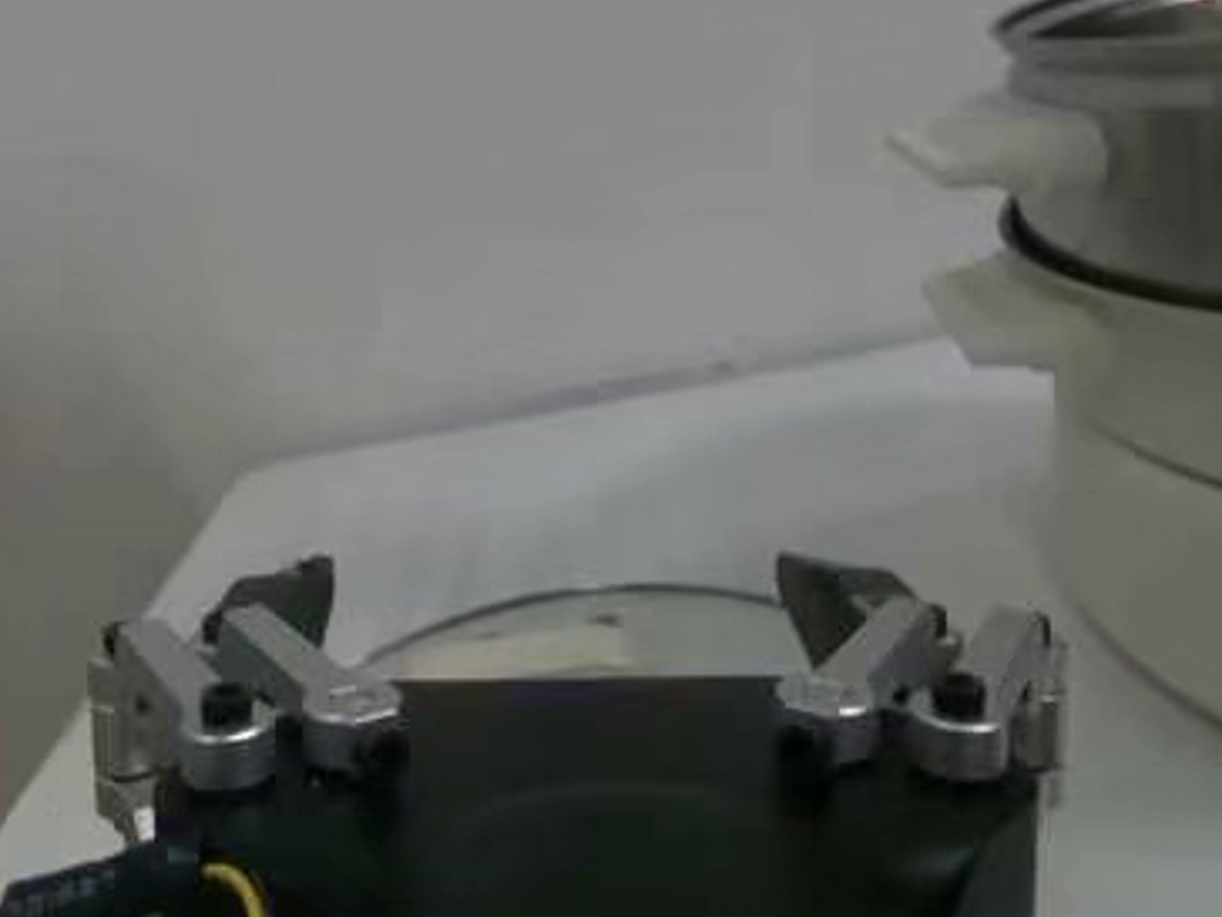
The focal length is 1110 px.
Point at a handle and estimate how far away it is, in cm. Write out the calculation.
Location: (1015, 146)
Endpoints: (912, 130), (1105, 158)
Size in pixels = √((1105 − 912)² + (158 − 130)²) = 195 px
True size ≈ 6.3 cm
Depth = focal length × true size / size in pixels = 1110 × 6.3 / 195 = 35.9 cm
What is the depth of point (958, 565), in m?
0.47
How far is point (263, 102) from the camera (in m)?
0.73
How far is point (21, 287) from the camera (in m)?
0.79
